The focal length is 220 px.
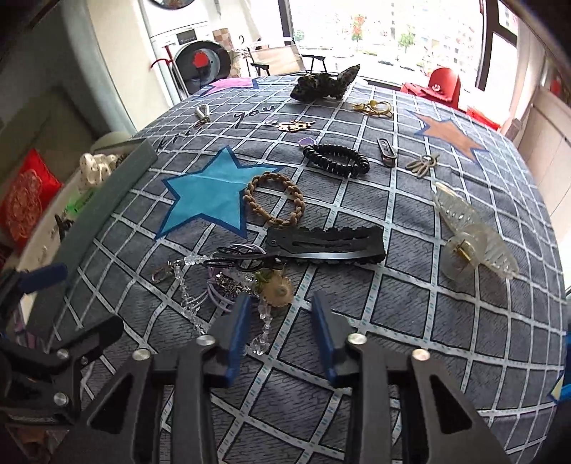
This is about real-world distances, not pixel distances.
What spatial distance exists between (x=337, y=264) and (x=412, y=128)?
9.44 inches

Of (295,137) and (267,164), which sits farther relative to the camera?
(295,137)

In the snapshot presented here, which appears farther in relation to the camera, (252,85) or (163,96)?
(163,96)

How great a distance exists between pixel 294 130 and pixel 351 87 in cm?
22.5

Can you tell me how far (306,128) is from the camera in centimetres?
24.1

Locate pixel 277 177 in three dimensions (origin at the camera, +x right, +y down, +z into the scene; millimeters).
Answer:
(-2, -59, 188)

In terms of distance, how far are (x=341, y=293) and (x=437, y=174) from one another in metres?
0.17

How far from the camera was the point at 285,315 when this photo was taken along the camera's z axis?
0.414ft

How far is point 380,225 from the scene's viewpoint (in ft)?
0.50

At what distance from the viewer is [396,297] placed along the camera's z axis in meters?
0.12

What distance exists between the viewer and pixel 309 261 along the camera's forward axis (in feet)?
0.47

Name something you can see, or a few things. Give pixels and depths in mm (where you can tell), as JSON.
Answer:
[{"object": "long black barrette", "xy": [328, 245], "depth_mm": 144}, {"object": "black spiral tie", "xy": [335, 160]}, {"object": "crystal bead chain", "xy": [258, 346]}, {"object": "leopard scrunchie", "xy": [324, 85], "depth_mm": 265}, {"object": "checked bedspread", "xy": [392, 321], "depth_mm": 114}, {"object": "blue star", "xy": [207, 192], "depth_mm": 197}]

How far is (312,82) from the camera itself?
0.850 ft

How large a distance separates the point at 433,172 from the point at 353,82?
320 millimetres

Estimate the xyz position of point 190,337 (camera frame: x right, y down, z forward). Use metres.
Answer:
(-0.057, 0.060, 0.123)

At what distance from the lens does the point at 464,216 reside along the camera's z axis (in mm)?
126

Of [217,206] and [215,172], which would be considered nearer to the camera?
[217,206]

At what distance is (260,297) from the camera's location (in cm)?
12.5
